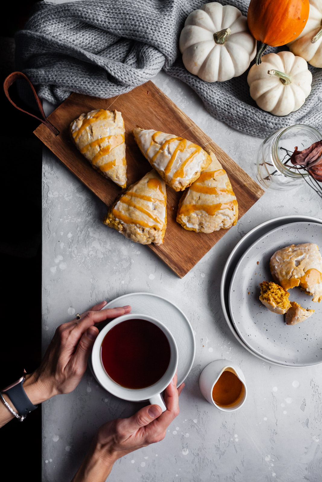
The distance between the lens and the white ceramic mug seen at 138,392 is 57.0 cm.
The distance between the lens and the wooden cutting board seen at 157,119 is 62.5 cm.
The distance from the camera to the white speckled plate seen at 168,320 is 62.0 cm.
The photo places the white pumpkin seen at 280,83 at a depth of 59.1 cm.
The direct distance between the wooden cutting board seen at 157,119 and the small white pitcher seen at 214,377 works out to 39.8 cm.
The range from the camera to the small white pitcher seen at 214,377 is 60.0 cm.
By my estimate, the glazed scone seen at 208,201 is 59.9 cm from the camera.
